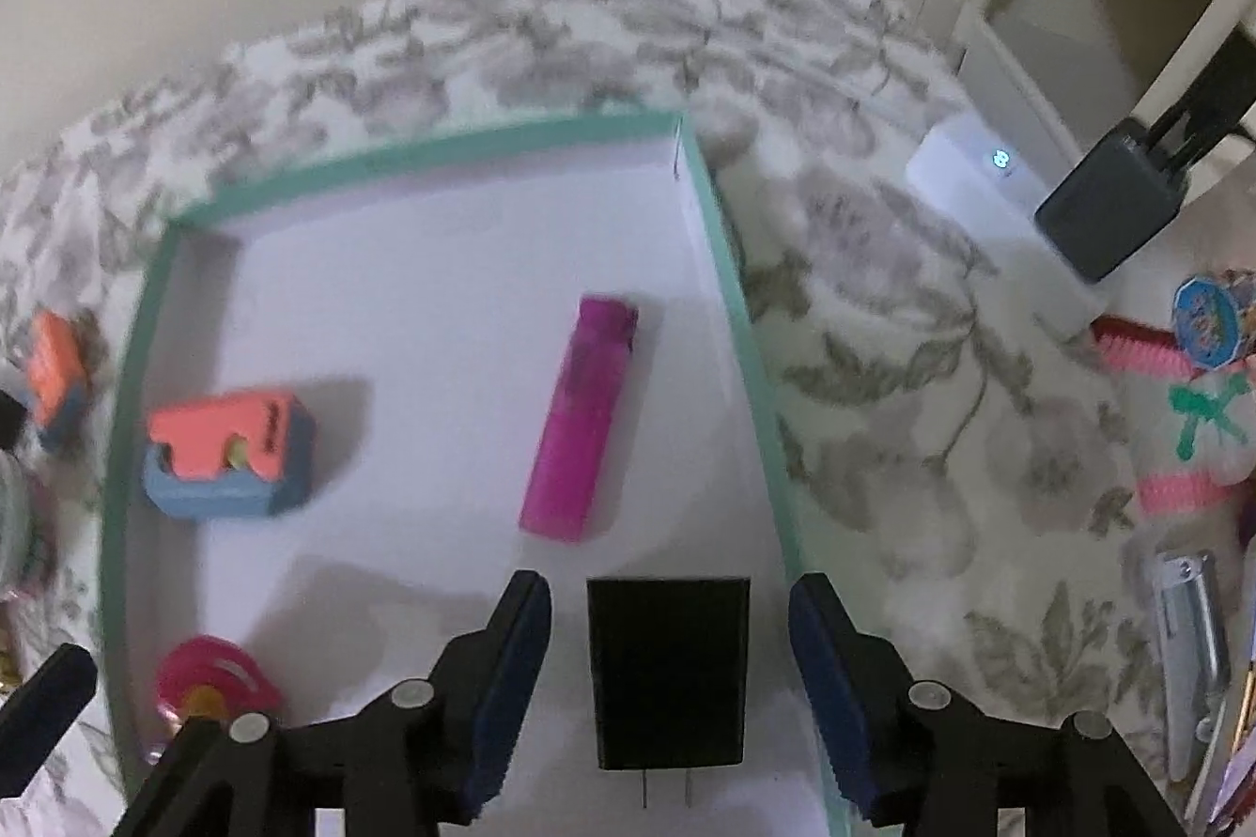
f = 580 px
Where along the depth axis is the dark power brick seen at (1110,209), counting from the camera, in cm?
Roughly 16.7 centimetres.
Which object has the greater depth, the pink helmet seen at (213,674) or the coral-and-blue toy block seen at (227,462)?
The coral-and-blue toy block.
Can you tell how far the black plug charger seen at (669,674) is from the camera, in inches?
Roughly 5.3 inches.
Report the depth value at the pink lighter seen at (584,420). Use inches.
Roughly 6.9 inches.
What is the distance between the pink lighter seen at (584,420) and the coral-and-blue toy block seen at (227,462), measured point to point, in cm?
Roughly 12.2 centimetres.
